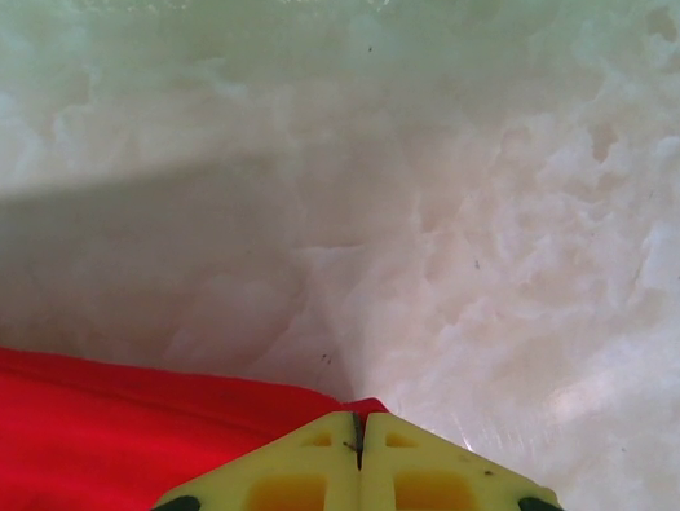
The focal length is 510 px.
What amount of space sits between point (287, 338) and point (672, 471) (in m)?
0.163

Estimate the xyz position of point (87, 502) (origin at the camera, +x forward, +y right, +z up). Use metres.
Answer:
(0.164, -0.080, -0.079)

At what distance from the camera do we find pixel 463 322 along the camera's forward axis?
0.179 metres

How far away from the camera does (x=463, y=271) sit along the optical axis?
0.581ft

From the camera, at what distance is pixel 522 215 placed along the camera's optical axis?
178 millimetres

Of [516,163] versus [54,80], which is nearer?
[54,80]

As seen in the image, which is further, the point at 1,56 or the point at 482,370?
the point at 482,370

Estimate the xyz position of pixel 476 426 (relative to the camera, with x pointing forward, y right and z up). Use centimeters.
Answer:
(18.3, 5.0, -6.2)

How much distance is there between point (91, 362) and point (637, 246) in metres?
0.195

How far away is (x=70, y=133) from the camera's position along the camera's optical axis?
0.513ft

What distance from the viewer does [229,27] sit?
160 millimetres

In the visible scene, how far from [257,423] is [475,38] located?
0.484 ft

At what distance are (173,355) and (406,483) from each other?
114mm

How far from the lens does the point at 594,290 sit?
18.5 centimetres

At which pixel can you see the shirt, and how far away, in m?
[74,450], 0.160 m

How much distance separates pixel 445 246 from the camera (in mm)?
176

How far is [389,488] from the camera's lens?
0.221 feet
